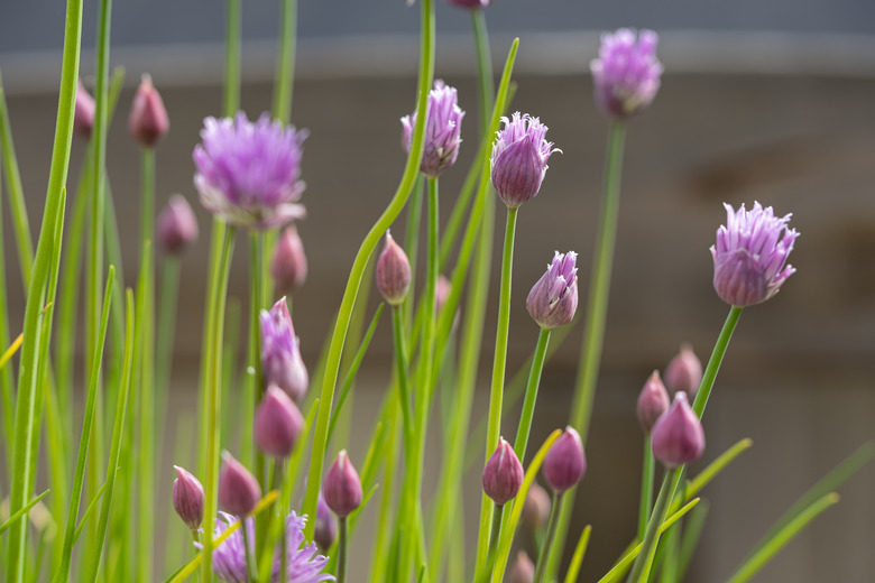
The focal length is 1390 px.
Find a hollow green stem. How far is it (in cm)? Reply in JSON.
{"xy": [531, 395], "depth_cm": 32.1}
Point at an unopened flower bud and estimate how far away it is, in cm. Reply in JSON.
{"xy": [555, 293], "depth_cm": 31.7}
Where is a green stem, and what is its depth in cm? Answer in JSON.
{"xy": [498, 377], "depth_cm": 31.9}
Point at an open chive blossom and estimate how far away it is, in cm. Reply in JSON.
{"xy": [294, 554], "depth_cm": 29.6}
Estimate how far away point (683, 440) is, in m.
0.295
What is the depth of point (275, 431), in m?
0.257
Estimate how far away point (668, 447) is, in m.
0.296
